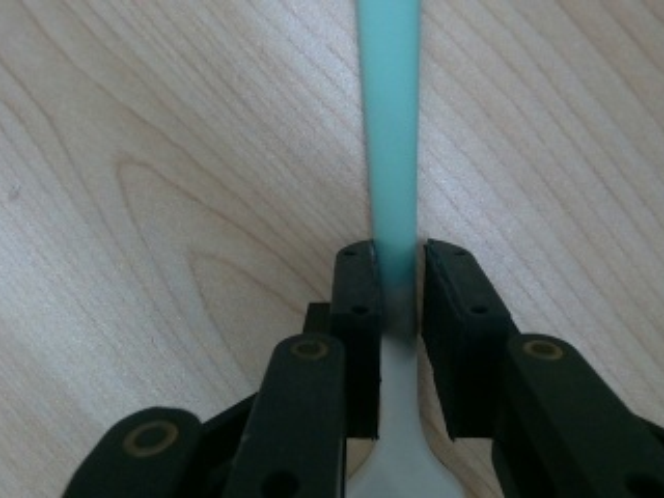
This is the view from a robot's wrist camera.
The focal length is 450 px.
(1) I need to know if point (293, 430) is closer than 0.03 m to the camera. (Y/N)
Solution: N
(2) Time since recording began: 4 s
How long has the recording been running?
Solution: It has been running for 4 seconds.
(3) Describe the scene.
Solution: A black two-fingered gripper reaches in from the bottom, with its fingers on either side of a long, slim utensil. The utensil is teal at the top and turns whitish toward the bottom, where it widens. Beneath it is a light surface with a wood-grain pattern.
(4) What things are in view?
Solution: A utensil, gripper fingers, a wood-grain surface
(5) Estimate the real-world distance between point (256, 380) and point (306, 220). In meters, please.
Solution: roughly 0.043 m
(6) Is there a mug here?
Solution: No, there isn't.
